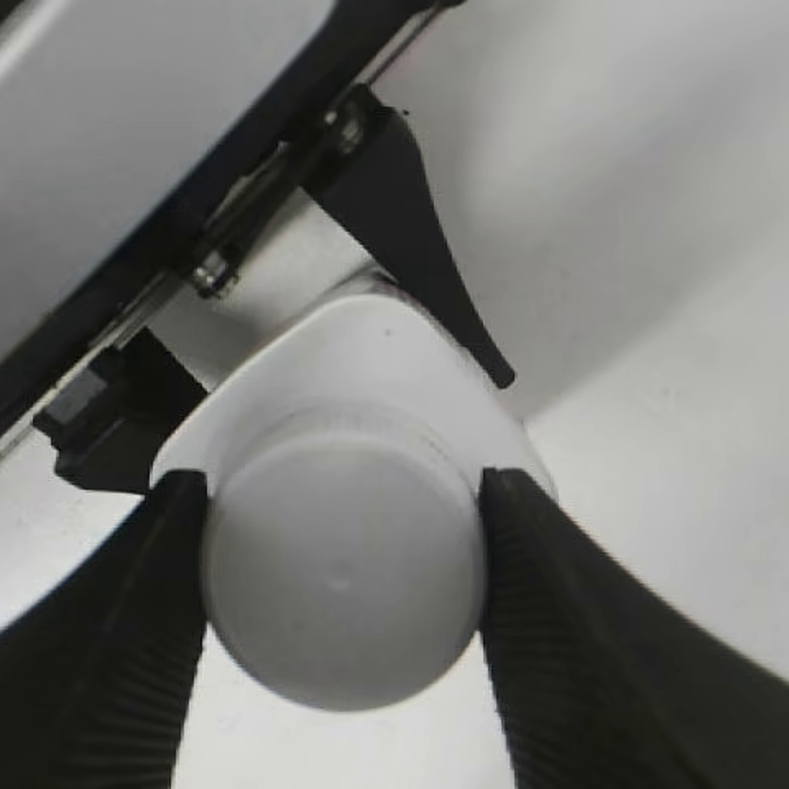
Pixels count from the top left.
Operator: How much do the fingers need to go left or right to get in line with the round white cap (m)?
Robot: 0.001 m left
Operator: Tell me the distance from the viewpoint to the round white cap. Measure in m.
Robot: 0.102 m
